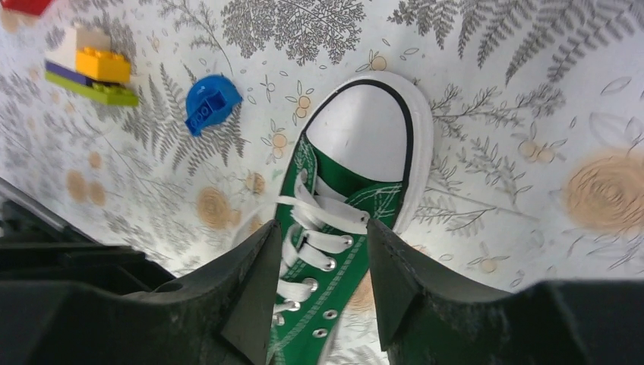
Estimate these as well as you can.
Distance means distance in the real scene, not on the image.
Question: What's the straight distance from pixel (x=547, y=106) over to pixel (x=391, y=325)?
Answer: roughly 16.2 centimetres

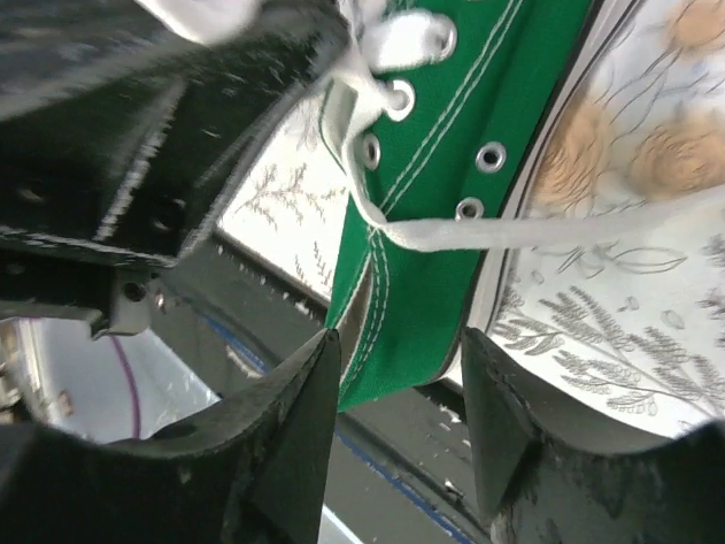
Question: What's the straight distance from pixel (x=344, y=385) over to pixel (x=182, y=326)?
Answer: roughly 27.2 centimetres

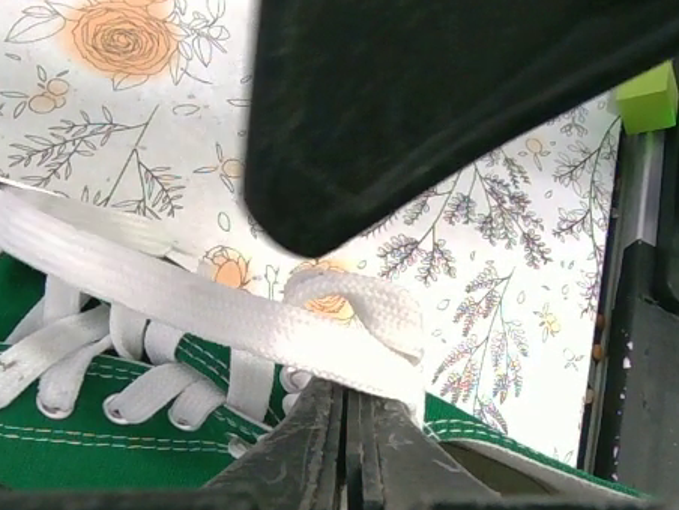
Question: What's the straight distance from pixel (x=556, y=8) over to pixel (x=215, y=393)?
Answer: roughly 12.1 centimetres

